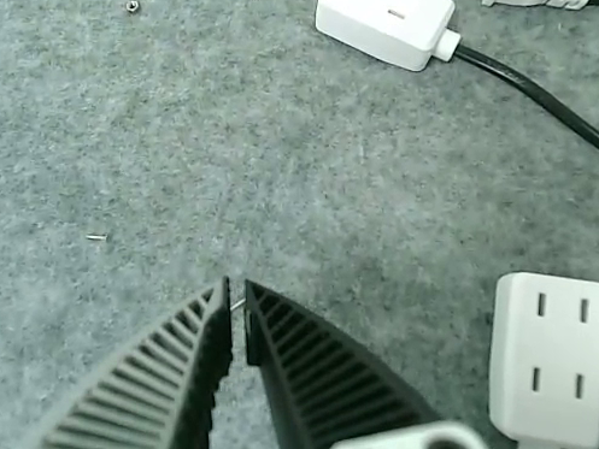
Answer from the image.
(1) Pixel (438, 77) or the outlet socket at pixel (550, 361): which one is nearer the camera?
Solution: The outlet socket at pixel (550, 361) is nearer.
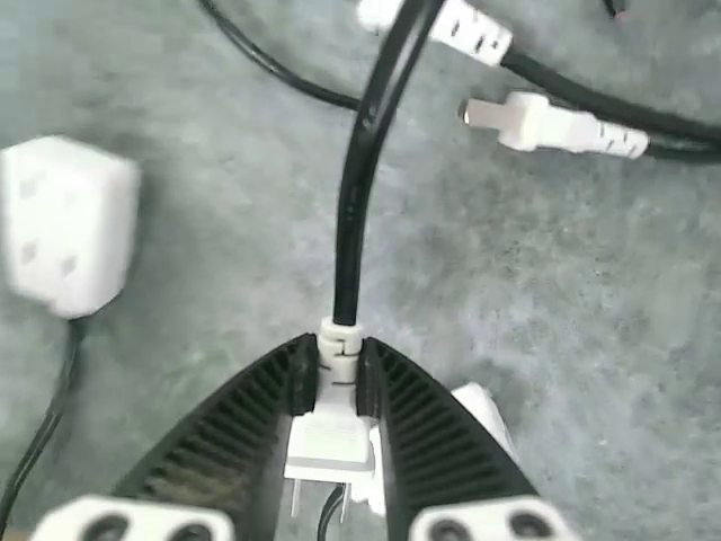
(2) Pixel (212, 40) or the white two-prong plug at pixel (329, 434): which one is nearer the camera?
Solution: The white two-prong plug at pixel (329, 434) is nearer.
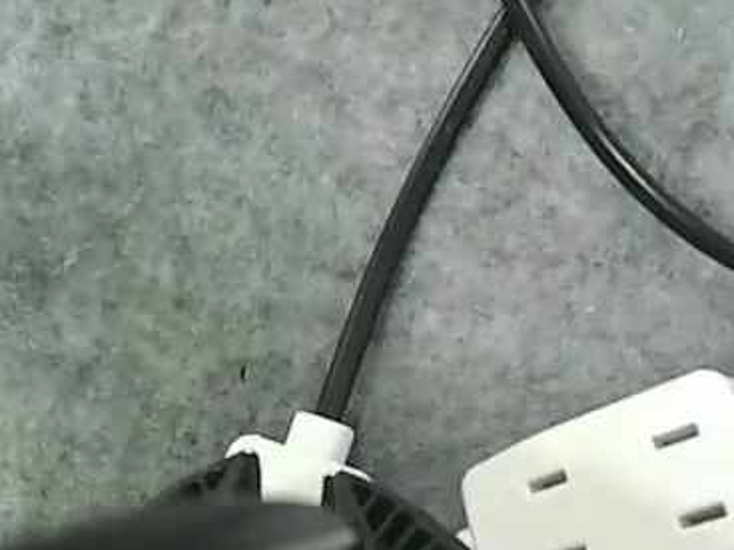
(3) Pixel (381, 501) or pixel (499, 32): which one is nearer the camera?
Solution: Pixel (381, 501) is nearer.
